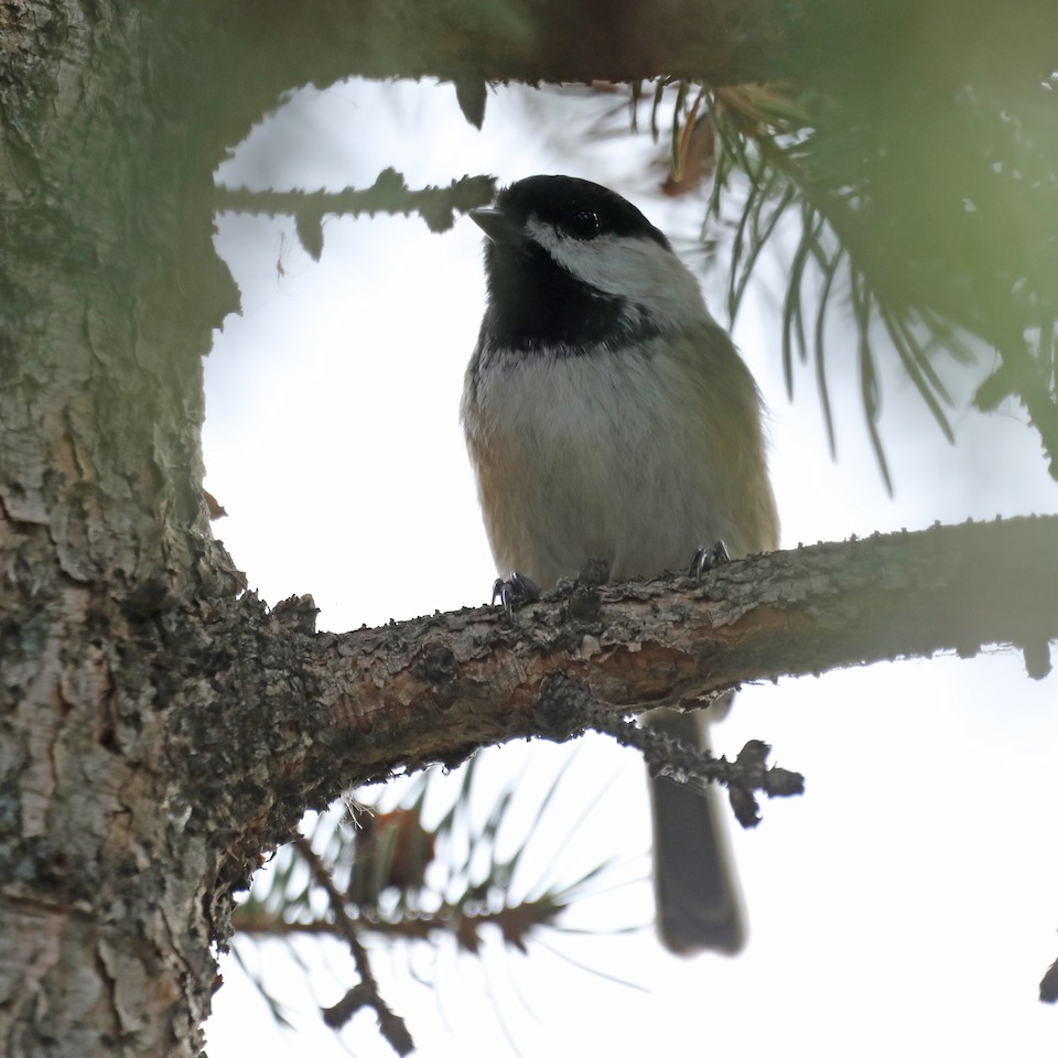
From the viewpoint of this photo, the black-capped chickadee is 30.0 centimetres away.
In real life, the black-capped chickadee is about 12.5 centimetres long.
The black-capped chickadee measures 4.5 centimetres across.
